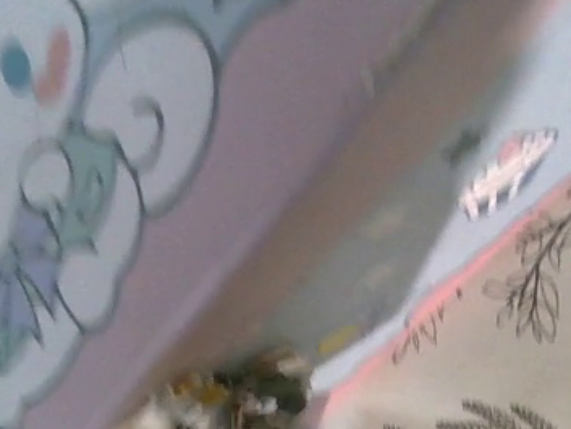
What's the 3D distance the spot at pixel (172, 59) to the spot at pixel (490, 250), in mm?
68 mm.
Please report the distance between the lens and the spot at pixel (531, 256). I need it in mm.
115 mm.
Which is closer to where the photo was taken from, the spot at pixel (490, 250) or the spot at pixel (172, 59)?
The spot at pixel (172, 59).
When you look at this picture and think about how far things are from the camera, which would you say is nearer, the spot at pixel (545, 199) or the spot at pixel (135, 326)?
The spot at pixel (135, 326).
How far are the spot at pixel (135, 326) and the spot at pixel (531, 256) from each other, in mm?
77 mm.
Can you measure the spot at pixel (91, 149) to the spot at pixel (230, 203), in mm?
19 mm.
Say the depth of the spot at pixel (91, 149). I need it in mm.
73 mm.
